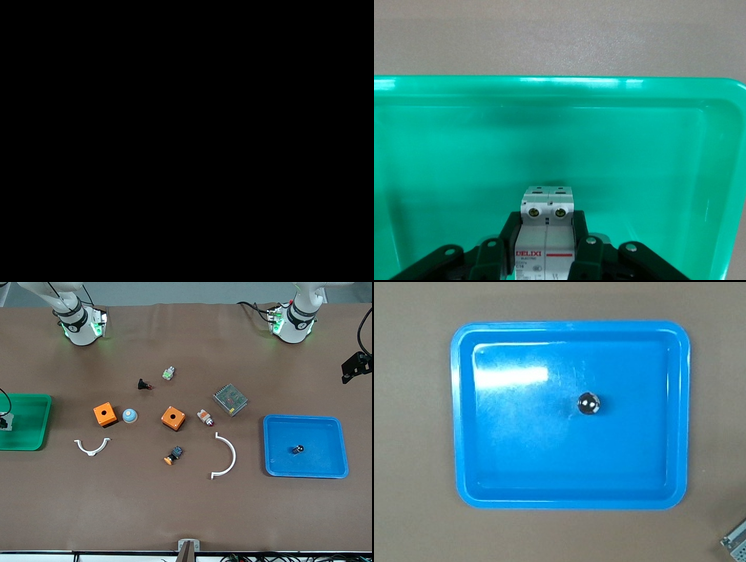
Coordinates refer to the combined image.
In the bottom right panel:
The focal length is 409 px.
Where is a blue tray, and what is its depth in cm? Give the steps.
Pixel: (467, 418)
Edge pixels: (454, 415), (688, 415)
Apparent span = 688 - 454 = 234 px
Actual span: about 33.5 cm
Depth = focal length * actual span / apparent span = 409 * 33.5 / 234 = 58.6 cm
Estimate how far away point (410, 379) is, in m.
0.603
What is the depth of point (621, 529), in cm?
62.7
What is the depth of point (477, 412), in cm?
60.6
